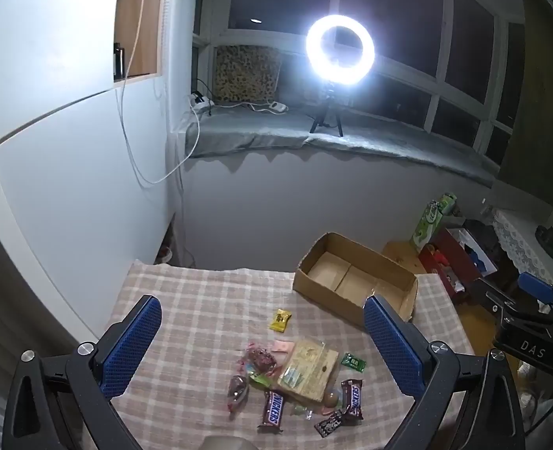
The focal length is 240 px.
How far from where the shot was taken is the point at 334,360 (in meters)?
0.363

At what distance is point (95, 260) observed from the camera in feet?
1.143

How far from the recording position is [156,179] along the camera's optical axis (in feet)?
2.165

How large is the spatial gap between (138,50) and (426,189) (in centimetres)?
122.2

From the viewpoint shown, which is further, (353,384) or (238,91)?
(238,91)

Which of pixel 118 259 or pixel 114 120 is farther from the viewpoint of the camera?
pixel 118 259

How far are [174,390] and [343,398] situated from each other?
282mm

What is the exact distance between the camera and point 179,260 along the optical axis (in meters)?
1.049

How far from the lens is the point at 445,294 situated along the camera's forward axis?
0.528 m

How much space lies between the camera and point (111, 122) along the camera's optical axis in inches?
14.12

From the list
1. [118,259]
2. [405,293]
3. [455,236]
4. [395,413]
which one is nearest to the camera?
[395,413]

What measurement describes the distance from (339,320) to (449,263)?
2.495ft

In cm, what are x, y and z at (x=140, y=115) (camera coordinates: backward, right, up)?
(-48.6, -33.3, 27.5)

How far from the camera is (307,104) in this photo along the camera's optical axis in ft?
4.344

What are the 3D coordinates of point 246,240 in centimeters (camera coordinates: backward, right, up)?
(-101.9, -12.5, -6.4)

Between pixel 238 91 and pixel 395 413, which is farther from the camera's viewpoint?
pixel 238 91

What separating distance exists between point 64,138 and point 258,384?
49.0 cm

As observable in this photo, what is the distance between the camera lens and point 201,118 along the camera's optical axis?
2.758ft

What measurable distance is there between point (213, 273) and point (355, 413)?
0.406 metres

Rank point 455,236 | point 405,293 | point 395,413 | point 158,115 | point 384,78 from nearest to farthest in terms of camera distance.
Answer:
point 395,413 < point 405,293 < point 158,115 < point 455,236 < point 384,78

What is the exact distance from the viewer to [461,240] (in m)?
0.887

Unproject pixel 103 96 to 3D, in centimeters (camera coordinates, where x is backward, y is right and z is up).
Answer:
(-30.7, -30.9, 23.6)

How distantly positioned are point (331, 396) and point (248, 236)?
2.494 feet
